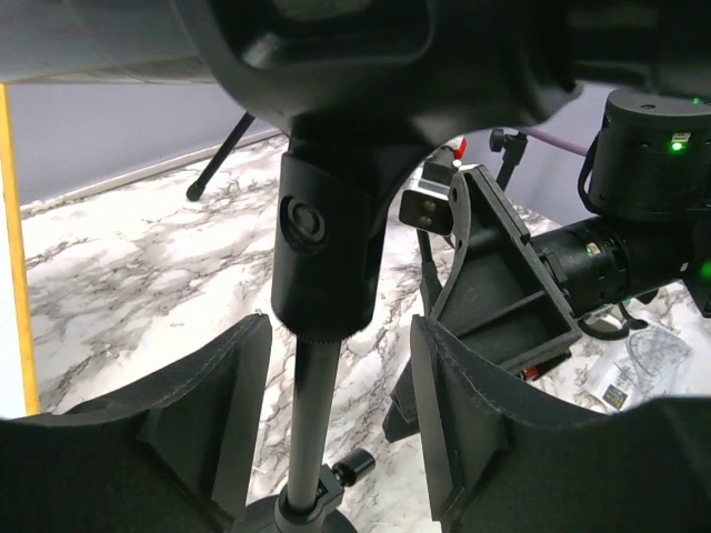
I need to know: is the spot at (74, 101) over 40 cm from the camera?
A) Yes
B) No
A
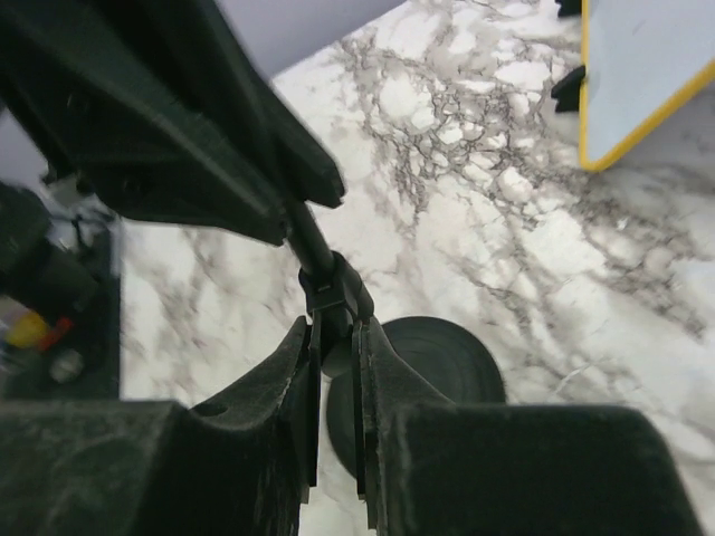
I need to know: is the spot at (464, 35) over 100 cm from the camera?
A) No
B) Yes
A
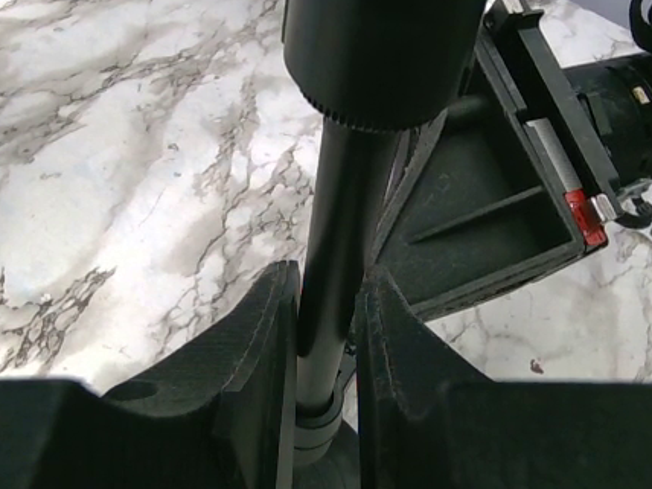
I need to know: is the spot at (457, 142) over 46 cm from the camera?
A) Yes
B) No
B
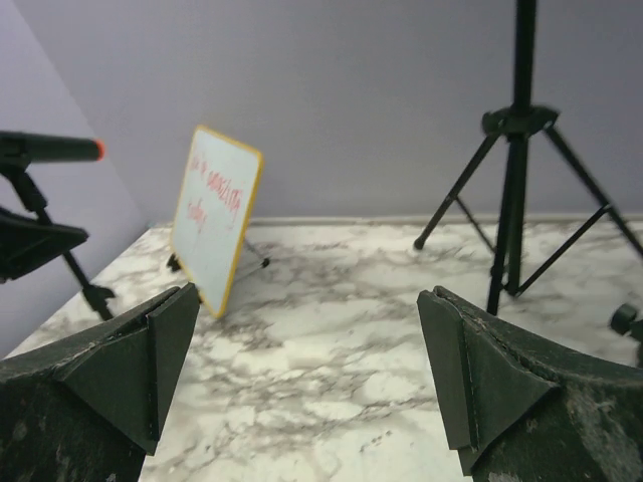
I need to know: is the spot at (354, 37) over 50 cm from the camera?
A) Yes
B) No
A
